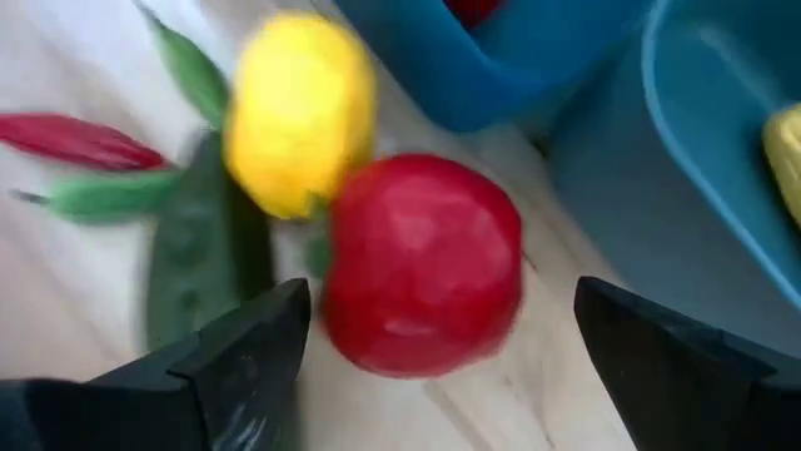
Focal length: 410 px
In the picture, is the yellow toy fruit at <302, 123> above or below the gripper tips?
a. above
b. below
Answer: a. above
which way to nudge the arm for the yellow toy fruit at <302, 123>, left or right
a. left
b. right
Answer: a. left
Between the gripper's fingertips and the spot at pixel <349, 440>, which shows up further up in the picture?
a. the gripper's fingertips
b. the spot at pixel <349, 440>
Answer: a. the gripper's fingertips
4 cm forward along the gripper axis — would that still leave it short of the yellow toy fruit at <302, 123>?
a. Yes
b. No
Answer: b. No
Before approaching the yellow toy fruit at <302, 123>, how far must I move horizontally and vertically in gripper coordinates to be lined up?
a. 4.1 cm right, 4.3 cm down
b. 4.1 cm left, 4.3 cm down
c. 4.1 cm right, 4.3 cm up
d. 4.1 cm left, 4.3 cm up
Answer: d. 4.1 cm left, 4.3 cm up
